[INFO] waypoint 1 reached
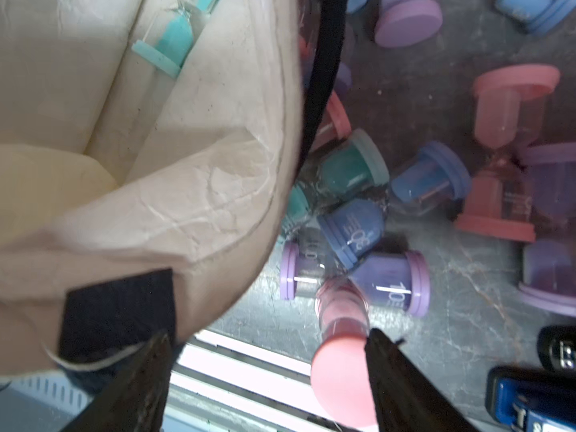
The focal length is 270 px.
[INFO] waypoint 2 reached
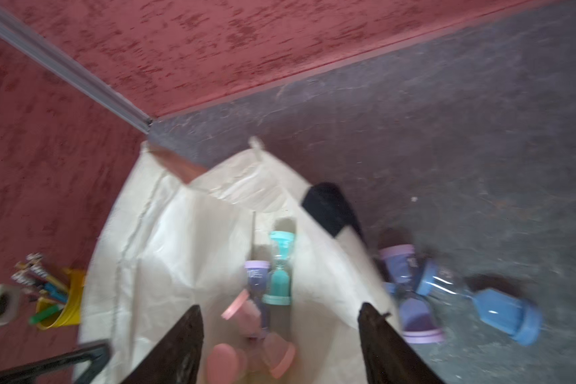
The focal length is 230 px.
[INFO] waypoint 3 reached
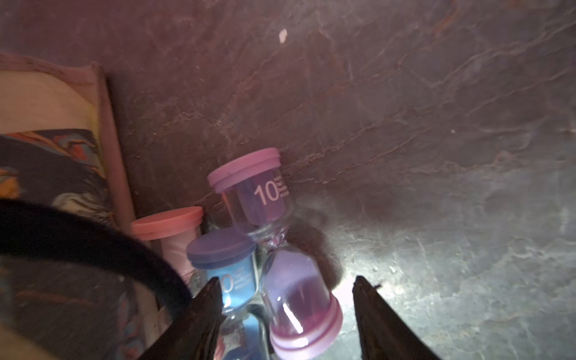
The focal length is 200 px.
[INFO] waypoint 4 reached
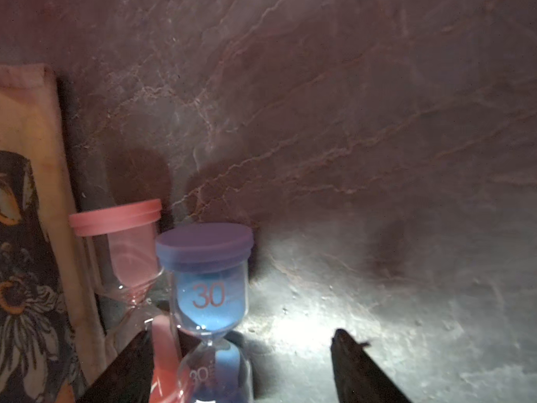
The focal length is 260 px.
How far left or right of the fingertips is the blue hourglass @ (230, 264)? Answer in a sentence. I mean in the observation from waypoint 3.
To be in line with the blue hourglass @ (230, 264), the fingertips should slide 3.2 centimetres to the left.
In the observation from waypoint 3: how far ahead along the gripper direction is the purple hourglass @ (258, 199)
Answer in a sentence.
Counting only the direction the gripper points, the purple hourglass @ (258, 199) is ahead of the jaw tips by 2.8 centimetres.
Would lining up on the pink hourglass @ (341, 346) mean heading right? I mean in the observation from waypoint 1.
Yes.
